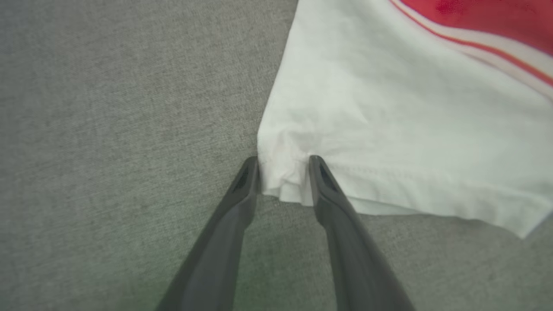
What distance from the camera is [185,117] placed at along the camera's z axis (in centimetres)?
9.7

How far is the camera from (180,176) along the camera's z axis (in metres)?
0.093

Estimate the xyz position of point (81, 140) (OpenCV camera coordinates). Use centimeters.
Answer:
(-9.1, -0.4, 9.6)

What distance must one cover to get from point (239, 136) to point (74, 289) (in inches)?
3.95

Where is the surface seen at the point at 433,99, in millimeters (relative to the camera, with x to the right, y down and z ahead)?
(76, -23, 100)

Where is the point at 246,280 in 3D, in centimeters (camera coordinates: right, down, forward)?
(-1.3, 5.7, 8.9)

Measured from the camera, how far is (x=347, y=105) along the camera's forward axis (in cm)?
9.8

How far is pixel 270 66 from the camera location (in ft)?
0.332

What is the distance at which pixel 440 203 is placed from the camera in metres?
0.091

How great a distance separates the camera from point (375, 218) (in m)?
0.095

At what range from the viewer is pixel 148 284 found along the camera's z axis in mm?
88

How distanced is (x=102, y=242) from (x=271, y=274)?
76 mm

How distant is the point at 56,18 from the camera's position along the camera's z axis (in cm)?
10.8

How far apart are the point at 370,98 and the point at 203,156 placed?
0.082 meters

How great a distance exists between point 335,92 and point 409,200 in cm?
5.9

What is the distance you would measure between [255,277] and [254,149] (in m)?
0.055

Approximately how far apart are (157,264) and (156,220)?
0.75 inches

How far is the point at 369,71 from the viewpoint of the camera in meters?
0.101
